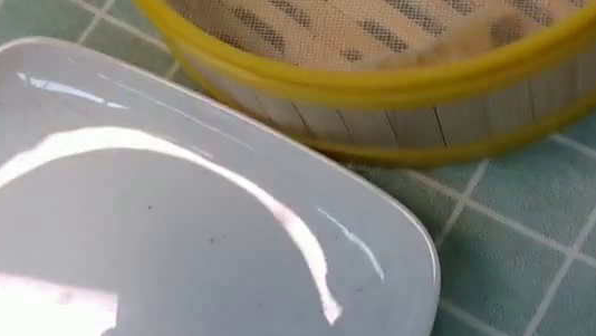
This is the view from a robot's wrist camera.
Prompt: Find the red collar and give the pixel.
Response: This image doesn't seem to have a red collar in it.

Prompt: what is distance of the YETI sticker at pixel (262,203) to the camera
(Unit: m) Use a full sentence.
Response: I can't spot any YETI sticker.

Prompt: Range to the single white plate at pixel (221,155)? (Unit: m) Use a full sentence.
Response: The z-distance from the camera to the single white plate at pixel (221,155) is 0.421 m.

